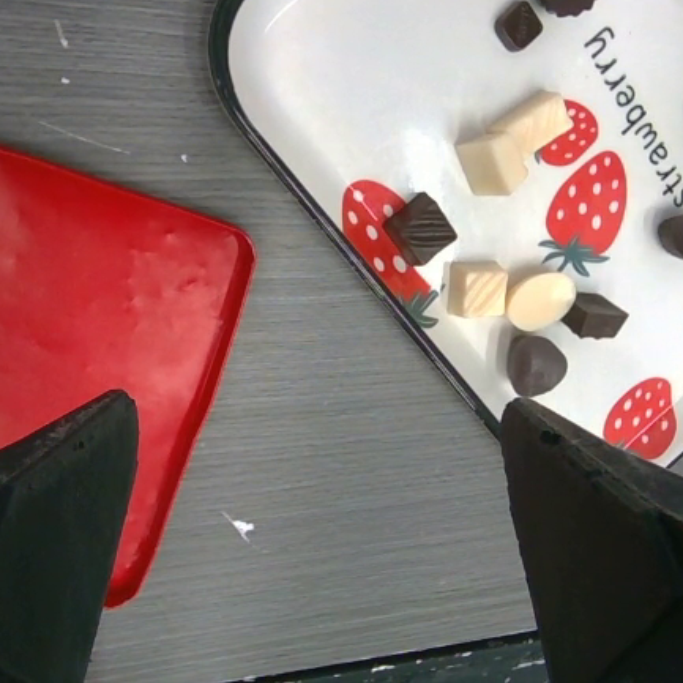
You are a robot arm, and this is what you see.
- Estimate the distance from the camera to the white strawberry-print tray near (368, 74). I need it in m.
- 0.304 meters
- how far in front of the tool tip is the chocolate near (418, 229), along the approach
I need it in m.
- 0.156 meters
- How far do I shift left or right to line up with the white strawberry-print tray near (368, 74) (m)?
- right: 0.021 meters
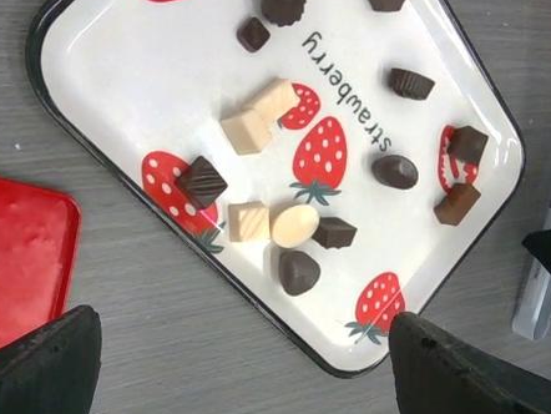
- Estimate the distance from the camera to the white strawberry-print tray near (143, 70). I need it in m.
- 0.332 meters
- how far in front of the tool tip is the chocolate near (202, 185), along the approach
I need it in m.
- 0.176 meters
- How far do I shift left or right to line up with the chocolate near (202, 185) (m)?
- left: 0.029 meters
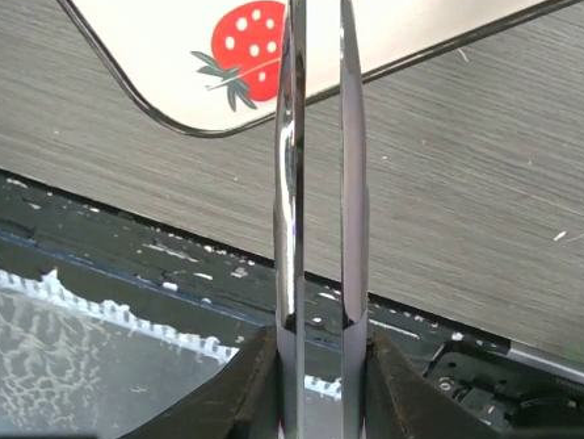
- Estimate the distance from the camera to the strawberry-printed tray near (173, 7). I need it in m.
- 0.274 meters
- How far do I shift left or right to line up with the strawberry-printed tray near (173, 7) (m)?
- left: 0.073 meters
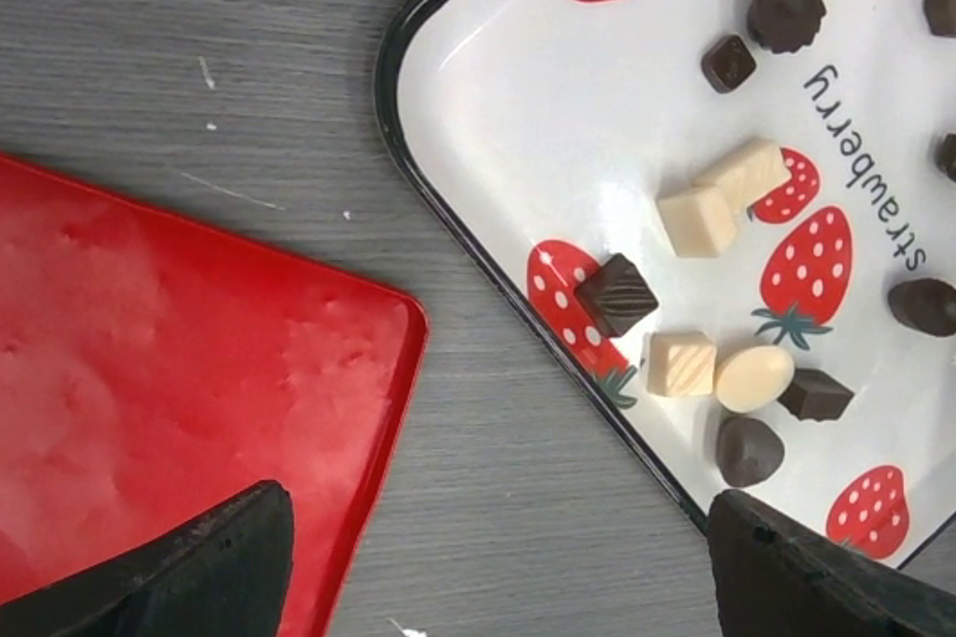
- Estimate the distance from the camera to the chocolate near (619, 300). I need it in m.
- 0.319 meters
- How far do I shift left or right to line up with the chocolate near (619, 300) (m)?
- right: 0.047 meters
